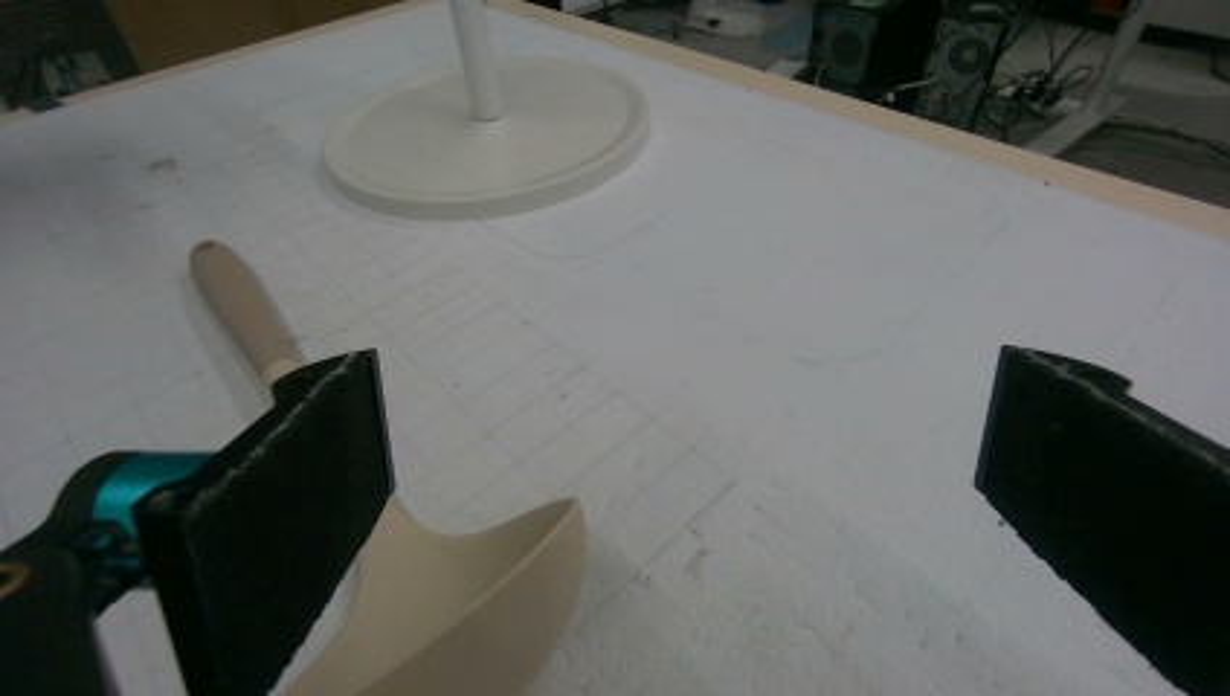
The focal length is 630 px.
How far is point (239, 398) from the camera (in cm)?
25.4
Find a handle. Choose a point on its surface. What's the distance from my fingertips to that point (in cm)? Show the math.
Where the fingertips would meet: pixel (664, 384), depth ≈ 11.2 cm
Handle: pixel (233, 288), depth ≈ 28.5 cm
Forward = object depth − fingertip depth = 28.5 − 11.2 = 17.3 cm
Right of the fingertips ≈ -18.2 cm
Down from the fingertips ≈ -3.3 cm
Total distance = √(forward² + right² + down²) = √(17.3² + (-18.2)² + (-3.3)²) = 25.3 cm
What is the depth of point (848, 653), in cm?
17.0
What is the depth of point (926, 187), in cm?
33.7
